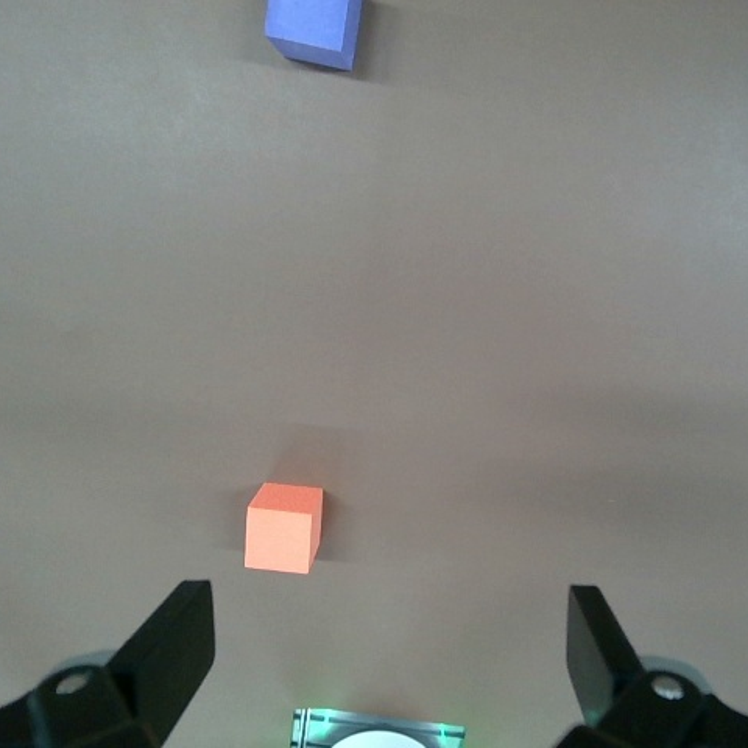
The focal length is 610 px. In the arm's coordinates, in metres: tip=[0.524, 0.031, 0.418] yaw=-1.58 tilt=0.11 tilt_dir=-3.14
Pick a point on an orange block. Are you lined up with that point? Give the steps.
Orange block: pixel (284, 513)
Going straight down, the gripper lands at: (419, 339)
Offset right in the picture ≈ -0.127 m
Offset up in the picture ≈ -0.152 m
Picture right, in the arm's axes = (cos(yaw), sin(yaw)) = (cos(-1.58), sin(-1.58)) = (-0.009, -1.000)
Picture up, in the arm's axes = (-sin(yaw), cos(yaw)) = (1.000, -0.009)
Move = offset right * picture right + offset up * picture up = -0.127 * (-0.009, -1.000) + (-0.152) * (1.000, -0.009) = (-0.151, 0.128) m
Target = tip + move = (0.524, 0.031) + (-0.151, 0.128) = (0.373, 0.159) m
Length of the move = sqrt((-0.151)^2 + 0.128^2) = 0.198 m
Lined up (within 0.02 m)? 0.198 >= 0.02, so no
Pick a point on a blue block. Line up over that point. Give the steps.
Blue block: pixel (315, 31)
Going straight down, the gripper lands at: (419, 339)
Offset right in the picture ≈ -0.073 m
Offset up in the picture ≈ 0.249 m
Picture right, in the arm's axes = (cos(yaw), sin(yaw)) = (cos(-1.58), sin(-1.58)) = (-0.009, -1.000)
Picture up, in the arm's axes = (-sin(yaw), cos(yaw)) = (1.000, -0.009)
Move = offset right * picture right + offset up * picture up = -0.073 * (-0.009, -1.000) + 0.249 * (1.000, -0.009) = (0.250, 0.071) m
Target = tip + move = (0.524, 0.031) + (0.250, 0.071) = (0.774, 0.102) m
Length of the move = sqrt(0.250^2 + 0.071^2) = 0.260 m
Lined up before the move (within 0.02 m)? 0.260 >= 0.02, so no
